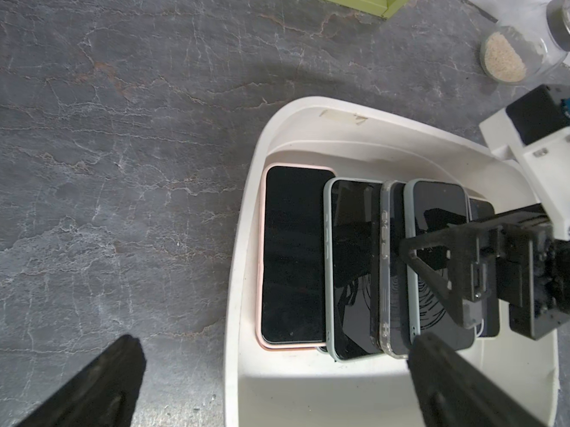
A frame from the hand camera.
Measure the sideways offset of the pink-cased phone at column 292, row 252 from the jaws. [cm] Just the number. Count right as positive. 1.5
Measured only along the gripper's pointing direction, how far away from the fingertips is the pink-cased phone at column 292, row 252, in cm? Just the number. 13.9
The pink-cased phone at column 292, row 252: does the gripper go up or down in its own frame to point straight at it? down
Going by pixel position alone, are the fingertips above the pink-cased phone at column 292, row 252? no
